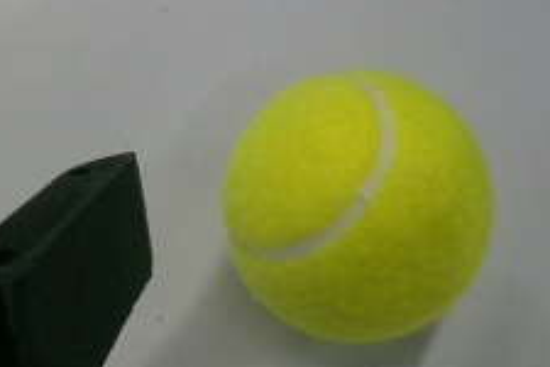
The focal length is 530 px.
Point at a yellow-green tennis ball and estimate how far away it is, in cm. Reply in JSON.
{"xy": [358, 194], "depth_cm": 10.5}
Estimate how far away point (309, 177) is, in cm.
10.7
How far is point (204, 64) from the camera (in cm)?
18.2
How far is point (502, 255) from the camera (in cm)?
17.8
